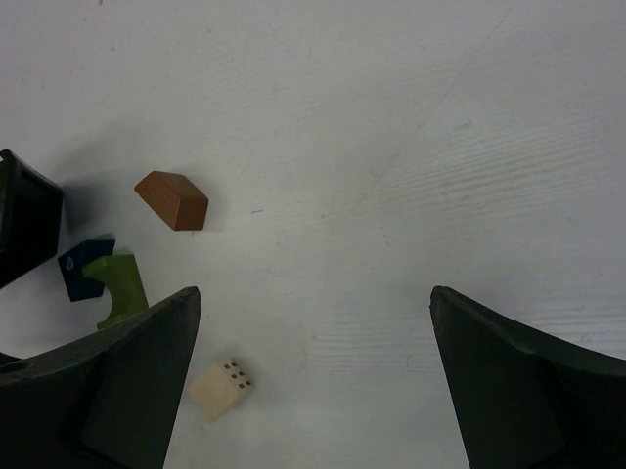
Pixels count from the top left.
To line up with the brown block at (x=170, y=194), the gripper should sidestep left.
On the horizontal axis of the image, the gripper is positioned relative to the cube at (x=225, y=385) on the right.
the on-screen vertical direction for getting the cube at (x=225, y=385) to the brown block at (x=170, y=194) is up
